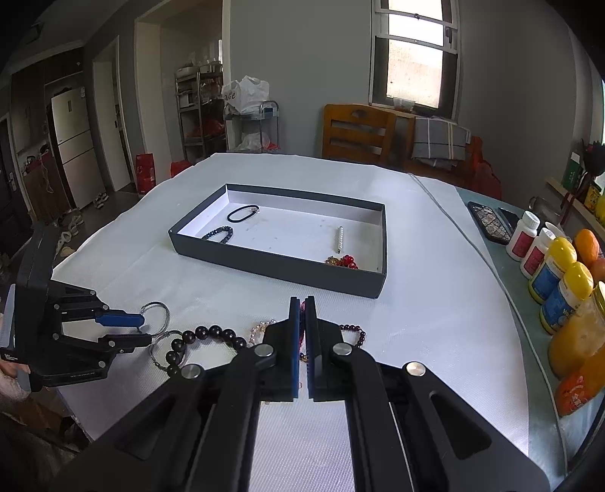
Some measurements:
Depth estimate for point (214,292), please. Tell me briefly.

Judging by eye, point (214,292) is 26.6 cm from the camera.

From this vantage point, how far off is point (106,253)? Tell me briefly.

The distance between the lens and point (106,253) is 32.2 cm.

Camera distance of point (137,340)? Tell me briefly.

The camera is separated from point (137,340) by 18.0 cm.

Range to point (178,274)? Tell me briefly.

Point (178,274) has a depth from the camera of 28.8 cm.

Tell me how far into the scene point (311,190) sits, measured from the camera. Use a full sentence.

Seen from the camera, point (311,190) lies at a depth of 48.7 cm.

